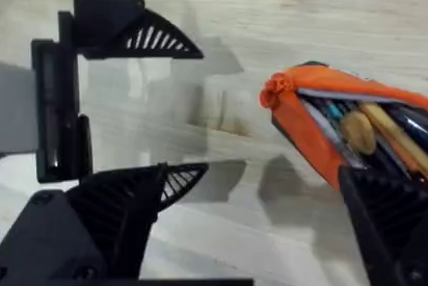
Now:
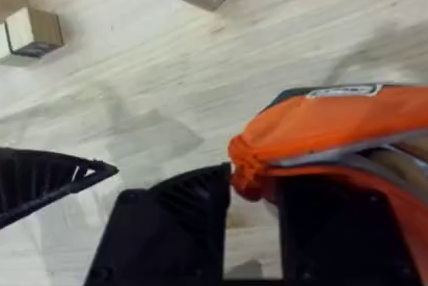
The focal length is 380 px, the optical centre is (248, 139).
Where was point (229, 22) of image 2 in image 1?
[296, 3]
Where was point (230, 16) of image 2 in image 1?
[298, 0]
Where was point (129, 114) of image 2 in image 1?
[198, 32]
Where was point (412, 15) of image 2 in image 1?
[406, 50]
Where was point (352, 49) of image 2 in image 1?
[363, 54]
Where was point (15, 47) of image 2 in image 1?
out of view
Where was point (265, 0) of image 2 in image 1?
[325, 1]
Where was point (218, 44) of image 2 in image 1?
[282, 14]
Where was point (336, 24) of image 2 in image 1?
[361, 35]
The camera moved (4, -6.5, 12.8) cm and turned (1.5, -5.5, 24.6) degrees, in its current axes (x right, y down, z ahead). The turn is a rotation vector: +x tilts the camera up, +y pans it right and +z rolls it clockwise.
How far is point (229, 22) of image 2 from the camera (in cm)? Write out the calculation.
Match in image 1: (296, 3)
Lens distortion: small
Corrected for the turn = (296, 3) rotated by (-1.5, 5.5, -24.6) degrees = (272, -3)
Shift in x = 272 − 229 = 43 px
Pixels from centre = 272 − 248 = 24 px
Depth = (focal length × move right − pixels from centre × move ahead) ÷ shift = (380 × 4 − 24 × 12.8) ÷ 43 = (1520 − 307.2) ÷ 43 = 1212.8 ÷ 43 = 28.2 cm
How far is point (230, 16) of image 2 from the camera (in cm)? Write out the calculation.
Match in image 1: (298, 0)
Lens distortion: small
Corrected for the turn = (298, 0) rotated by (-1.5, 5.5, -24.6) degrees = (273, -6)
Shift in x = 273 − 230 = 43 px
Pixels from centre = 273 − 248 = 25 px
Depth = (focal length × move right − pixels from centre × move ahead) ÷ shift = (380 × 4 − 25 × 12.8) ÷ 43 = (1520 − 320) ÷ 43 = 1200 ÷ 43 = 27.9 cm
